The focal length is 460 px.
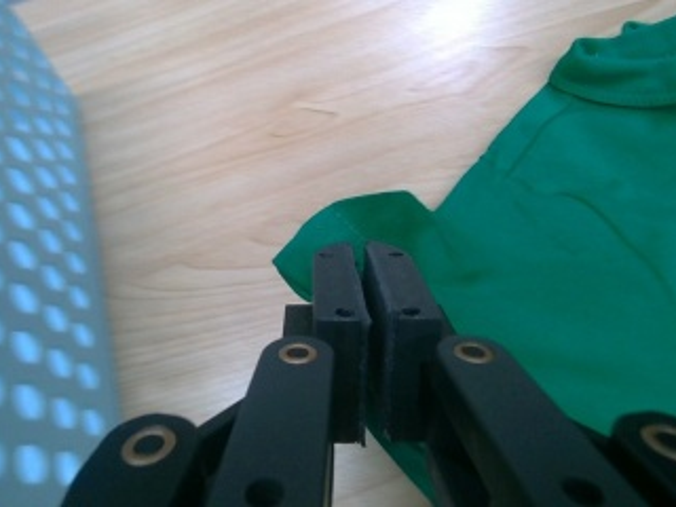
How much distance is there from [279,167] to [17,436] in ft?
0.464

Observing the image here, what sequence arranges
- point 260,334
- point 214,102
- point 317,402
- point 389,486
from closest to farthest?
point 317,402
point 389,486
point 260,334
point 214,102

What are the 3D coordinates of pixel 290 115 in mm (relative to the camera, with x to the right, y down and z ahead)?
(-23, -67, 220)

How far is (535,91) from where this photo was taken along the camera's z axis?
0.215 m

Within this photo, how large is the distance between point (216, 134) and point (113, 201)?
0.190 ft

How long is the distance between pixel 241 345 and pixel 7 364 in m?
0.078

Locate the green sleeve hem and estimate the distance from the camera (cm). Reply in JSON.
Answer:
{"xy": [336, 227], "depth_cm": 18.1}

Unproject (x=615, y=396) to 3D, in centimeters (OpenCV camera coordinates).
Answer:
(8.6, 4.4, 14.8)

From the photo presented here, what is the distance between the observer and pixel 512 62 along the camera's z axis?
8.85 inches

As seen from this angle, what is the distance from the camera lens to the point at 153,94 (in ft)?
0.771

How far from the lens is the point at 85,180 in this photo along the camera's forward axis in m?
0.207

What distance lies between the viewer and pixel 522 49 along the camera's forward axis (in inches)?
8.98

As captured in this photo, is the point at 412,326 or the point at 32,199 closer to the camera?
the point at 412,326

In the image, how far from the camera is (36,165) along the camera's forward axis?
0.528 feet

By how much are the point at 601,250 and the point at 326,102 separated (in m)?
0.135

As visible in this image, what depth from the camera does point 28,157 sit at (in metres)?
0.157

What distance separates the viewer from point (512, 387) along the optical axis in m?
0.065

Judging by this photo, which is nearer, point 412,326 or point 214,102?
point 412,326
